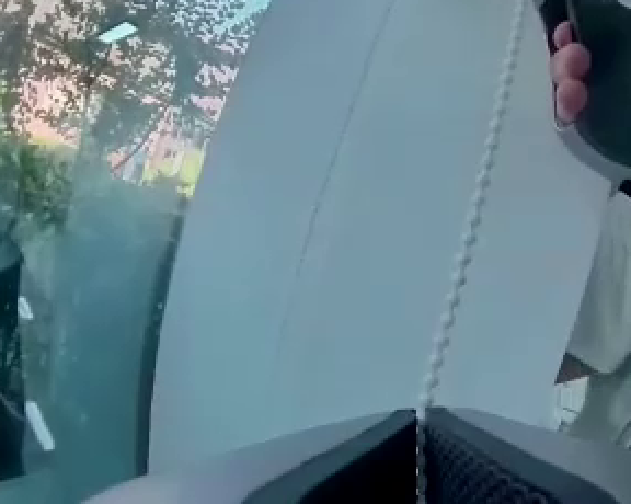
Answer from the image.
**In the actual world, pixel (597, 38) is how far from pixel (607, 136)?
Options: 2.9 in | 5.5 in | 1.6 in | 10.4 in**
1.6 in

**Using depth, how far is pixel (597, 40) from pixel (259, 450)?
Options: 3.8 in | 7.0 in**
7.0 in

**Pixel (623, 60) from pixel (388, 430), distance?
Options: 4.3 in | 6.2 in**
6.2 in

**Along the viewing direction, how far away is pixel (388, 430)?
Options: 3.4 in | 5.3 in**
3.4 in

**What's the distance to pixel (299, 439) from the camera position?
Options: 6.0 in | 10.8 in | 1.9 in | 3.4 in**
3.4 in

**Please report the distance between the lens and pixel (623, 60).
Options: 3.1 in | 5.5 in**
3.1 in

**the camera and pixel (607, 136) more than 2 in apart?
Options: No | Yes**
Yes

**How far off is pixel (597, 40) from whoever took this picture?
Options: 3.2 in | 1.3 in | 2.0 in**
3.2 in

